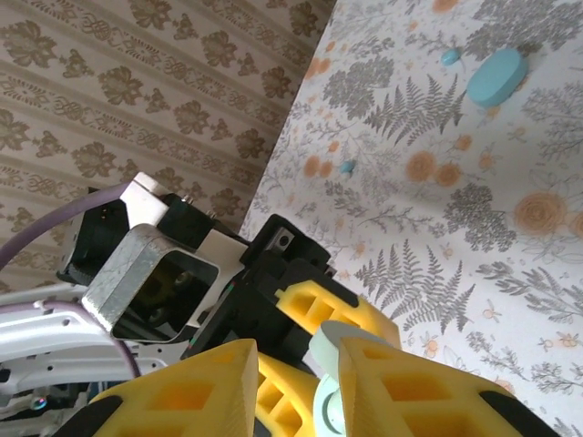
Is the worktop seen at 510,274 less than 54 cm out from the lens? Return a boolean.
true
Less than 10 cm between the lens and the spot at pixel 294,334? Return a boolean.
false
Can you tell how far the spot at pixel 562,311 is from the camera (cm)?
about 29.2 cm
